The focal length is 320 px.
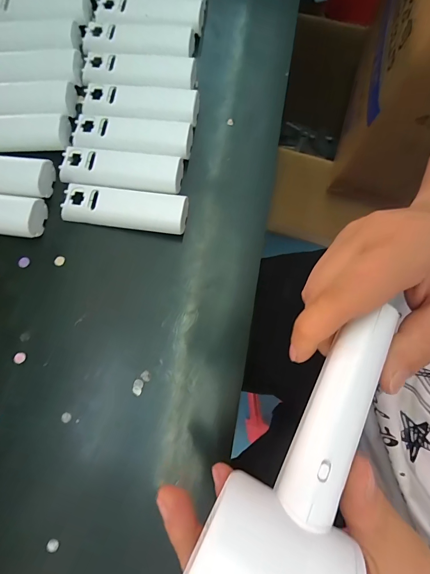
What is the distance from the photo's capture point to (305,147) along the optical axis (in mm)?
1036

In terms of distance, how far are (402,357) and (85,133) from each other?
292 millimetres

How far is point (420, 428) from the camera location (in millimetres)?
272

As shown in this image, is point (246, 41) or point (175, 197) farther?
point (246, 41)

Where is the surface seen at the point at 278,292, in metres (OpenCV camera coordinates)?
(0.089, 0.007, 0.447)

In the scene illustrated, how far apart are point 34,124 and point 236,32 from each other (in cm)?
22.0

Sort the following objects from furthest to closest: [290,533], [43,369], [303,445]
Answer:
[43,369] > [303,445] > [290,533]

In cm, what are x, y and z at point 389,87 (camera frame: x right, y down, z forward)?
(22.8, -26.0, 42.0)

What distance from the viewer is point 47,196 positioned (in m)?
0.28

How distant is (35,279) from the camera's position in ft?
0.87

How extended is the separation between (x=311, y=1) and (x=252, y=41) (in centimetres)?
83.7

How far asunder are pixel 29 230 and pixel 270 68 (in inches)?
10.74

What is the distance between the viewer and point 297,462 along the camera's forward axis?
0.14m

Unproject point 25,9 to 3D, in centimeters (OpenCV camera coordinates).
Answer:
(-18.2, -26.6, 30.8)

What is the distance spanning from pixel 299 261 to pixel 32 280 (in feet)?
1.16

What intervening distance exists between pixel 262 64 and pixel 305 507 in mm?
364

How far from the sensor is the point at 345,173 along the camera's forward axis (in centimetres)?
56.6

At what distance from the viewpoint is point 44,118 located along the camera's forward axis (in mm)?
275

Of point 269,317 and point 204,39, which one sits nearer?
point 204,39

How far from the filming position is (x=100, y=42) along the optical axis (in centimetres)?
30.2

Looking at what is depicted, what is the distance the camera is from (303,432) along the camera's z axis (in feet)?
0.48

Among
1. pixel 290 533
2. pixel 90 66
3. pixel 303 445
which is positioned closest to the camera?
pixel 290 533

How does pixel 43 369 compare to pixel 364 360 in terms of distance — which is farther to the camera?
pixel 43 369
